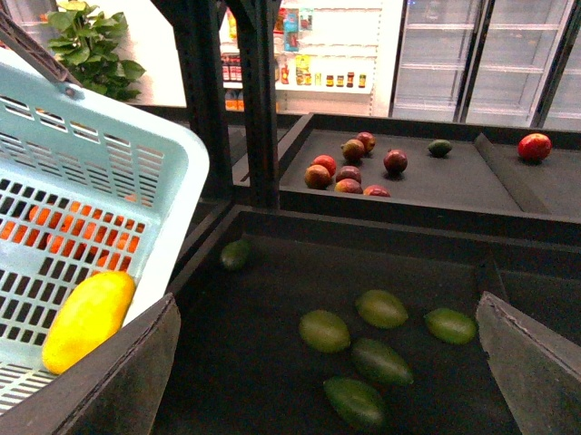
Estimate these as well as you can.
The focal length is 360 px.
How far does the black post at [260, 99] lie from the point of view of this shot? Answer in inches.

31.5 in

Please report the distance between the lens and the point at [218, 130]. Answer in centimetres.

84.6 cm

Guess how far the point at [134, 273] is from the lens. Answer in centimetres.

43.3 cm

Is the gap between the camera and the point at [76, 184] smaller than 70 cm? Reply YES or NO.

YES

